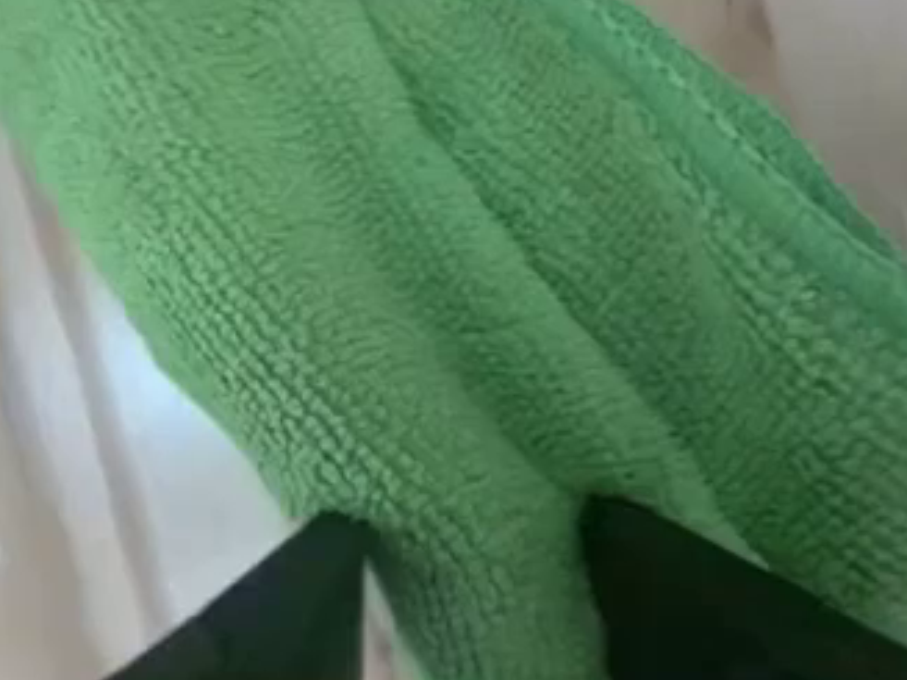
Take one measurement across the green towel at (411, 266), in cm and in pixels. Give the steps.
Real size ≈ 6.7 cm
Edge pixels: (203, 402), (714, 69)
Apparent size = √((714 − 203)² + (402 − 69)²) = 610 px
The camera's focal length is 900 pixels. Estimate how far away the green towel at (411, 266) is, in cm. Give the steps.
Depth = focal length × real size / apparent size = 900 × 6.7 / 610 = 9.9 cm
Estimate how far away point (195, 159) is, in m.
0.11
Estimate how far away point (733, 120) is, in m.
0.09
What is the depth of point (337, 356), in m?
0.10
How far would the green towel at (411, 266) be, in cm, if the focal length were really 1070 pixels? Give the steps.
Depth = focal length × real size / apparent size = 1070 × 6.7 / 610 = 11.8 cm
